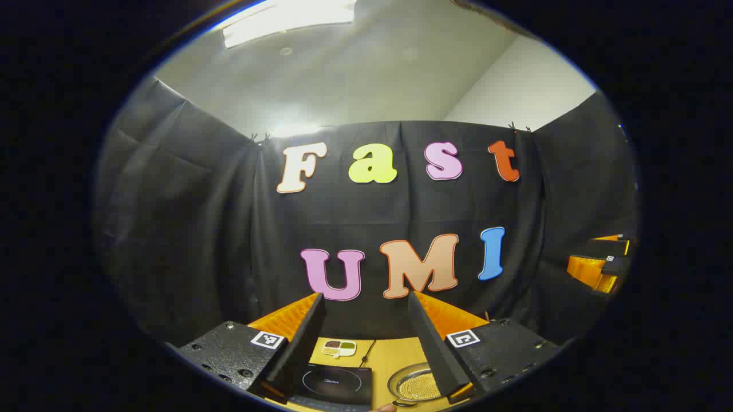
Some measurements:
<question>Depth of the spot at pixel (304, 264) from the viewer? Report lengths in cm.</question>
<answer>78.2</answer>
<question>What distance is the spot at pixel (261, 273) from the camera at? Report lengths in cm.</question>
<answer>80.2</answer>
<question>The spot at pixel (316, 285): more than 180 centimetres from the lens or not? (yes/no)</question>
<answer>no</answer>
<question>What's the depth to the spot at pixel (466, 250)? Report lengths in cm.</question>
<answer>67.4</answer>
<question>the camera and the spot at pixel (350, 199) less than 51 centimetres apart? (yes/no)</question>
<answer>no</answer>
